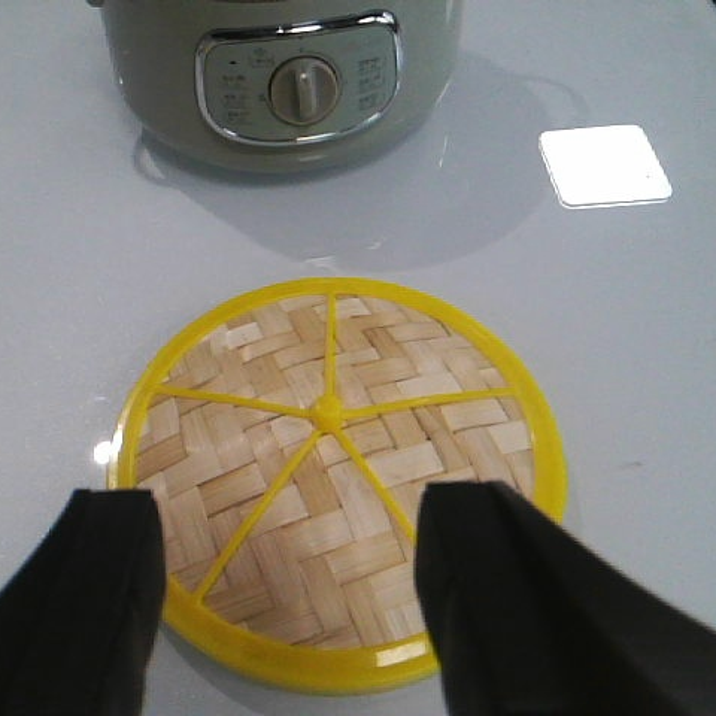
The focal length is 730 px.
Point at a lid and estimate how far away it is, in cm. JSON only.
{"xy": [334, 478], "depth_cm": 33.9}
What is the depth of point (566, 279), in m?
0.443
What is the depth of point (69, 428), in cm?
40.3
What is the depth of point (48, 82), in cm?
59.7
